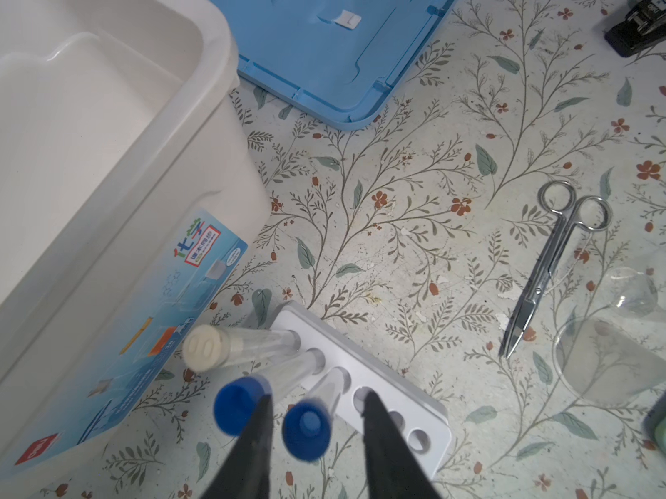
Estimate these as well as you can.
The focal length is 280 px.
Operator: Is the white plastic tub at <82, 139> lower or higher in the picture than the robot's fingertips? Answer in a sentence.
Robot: The white plastic tub at <82, 139> is higher in the picture.
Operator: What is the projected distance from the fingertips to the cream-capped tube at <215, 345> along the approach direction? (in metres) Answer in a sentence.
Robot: The remaining forward travel before the fingers are even with the cream-capped tube at <215, 345> is 0.014 metres.
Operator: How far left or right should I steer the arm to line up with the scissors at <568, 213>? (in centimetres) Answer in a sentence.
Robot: In the left-right direction, the scissors at <568, 213> is displaced from the claw by 22.6 centimetres to the right.
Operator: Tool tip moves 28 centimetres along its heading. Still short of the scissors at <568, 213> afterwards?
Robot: no
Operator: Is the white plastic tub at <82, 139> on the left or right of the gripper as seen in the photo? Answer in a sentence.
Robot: Relative to my fingers, the white plastic tub at <82, 139> is on my left.
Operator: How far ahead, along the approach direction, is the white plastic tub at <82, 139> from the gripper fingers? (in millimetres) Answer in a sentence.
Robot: The gripper's remaining advance to be level with the white plastic tub at <82, 139> is 236 millimetres.
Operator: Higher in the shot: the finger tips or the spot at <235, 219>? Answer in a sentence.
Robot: In the shot, the spot at <235, 219> appears higher than the finger tips.
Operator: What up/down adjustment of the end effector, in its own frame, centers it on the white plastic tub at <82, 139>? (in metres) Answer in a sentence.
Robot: The TCP, moving up or down in the tool frame to center on the white plastic tub at <82, 139>, needs to go 0.054 metres up.
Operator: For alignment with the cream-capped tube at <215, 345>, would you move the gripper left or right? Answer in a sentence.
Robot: In this image, the cream-capped tube at <215, 345> sits on the gripper's left.
